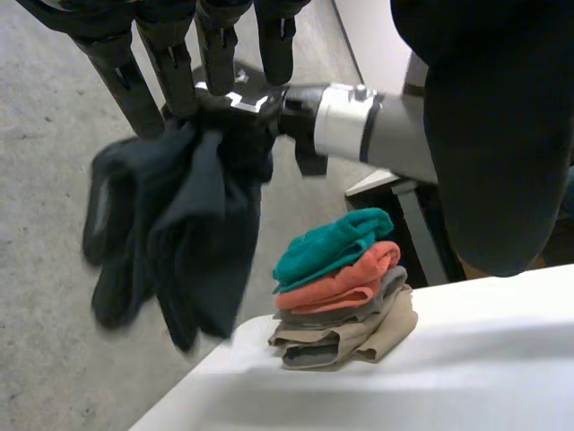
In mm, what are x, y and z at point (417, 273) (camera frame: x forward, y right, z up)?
(1877, 692, -293)

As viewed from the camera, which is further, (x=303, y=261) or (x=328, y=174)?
(x=328, y=174)

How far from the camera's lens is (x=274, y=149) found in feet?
4.437

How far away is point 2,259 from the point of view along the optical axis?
0.559 m

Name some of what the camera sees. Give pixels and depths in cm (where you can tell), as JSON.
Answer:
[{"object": "floor", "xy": [45, 341], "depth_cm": 57.6}, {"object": "dark garment", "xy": [193, 243]}]

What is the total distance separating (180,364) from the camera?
771mm

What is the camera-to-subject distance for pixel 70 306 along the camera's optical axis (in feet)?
2.040

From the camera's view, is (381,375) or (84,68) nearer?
(381,375)

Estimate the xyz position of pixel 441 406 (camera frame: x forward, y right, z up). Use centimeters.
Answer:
(40.5, 17.8, -21.8)

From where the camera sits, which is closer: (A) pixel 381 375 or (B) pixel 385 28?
(A) pixel 381 375

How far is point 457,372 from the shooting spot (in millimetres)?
447

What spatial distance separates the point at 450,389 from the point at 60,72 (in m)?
0.893

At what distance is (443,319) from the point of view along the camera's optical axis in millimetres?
578

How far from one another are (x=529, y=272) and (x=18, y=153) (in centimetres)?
92.2

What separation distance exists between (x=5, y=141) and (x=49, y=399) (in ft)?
1.447

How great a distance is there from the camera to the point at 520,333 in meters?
0.468

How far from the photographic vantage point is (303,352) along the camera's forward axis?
0.613m

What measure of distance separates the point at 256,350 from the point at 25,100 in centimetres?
66.4
